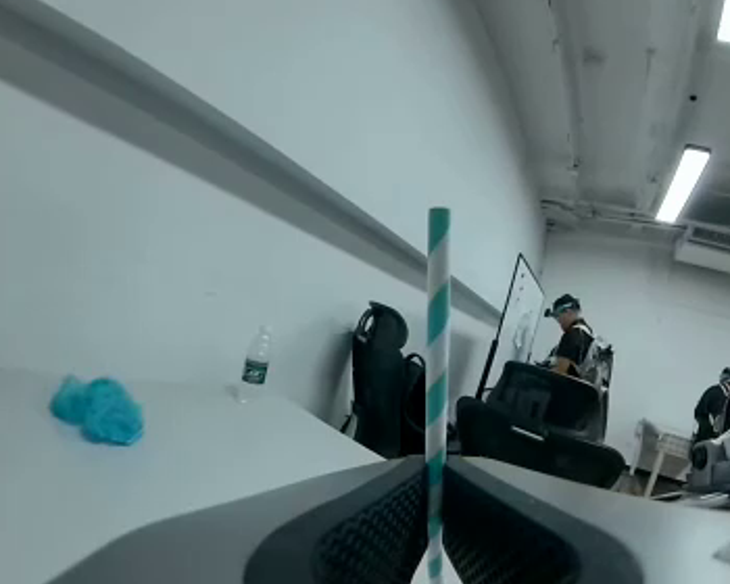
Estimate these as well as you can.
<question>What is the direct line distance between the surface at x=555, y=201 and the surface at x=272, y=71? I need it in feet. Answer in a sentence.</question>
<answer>As the crow flies, the surface at x=555, y=201 to the surface at x=272, y=71 is 12.2 ft.</answer>
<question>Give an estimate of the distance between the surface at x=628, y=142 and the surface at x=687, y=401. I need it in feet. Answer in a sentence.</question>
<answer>The vector from the surface at x=628, y=142 to the surface at x=687, y=401 has a length of 10.8 ft.</answer>
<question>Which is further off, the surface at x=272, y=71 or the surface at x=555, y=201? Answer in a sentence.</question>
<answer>Of the surface at x=272, y=71 and the surface at x=555, y=201, the one farther from the camera is the surface at x=555, y=201.</answer>
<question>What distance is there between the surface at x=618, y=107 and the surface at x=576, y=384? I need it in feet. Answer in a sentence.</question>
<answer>In the real scene, the surface at x=618, y=107 and the surface at x=576, y=384 are separated by 8.9 ft, point to point.</answer>
